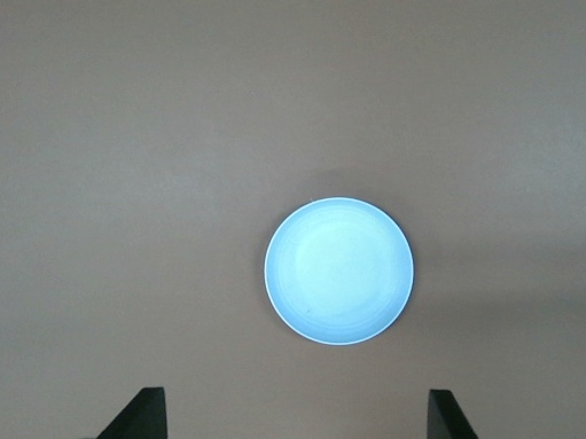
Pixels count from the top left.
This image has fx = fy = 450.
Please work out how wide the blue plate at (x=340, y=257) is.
0.199 m

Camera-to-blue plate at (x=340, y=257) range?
0.612 m

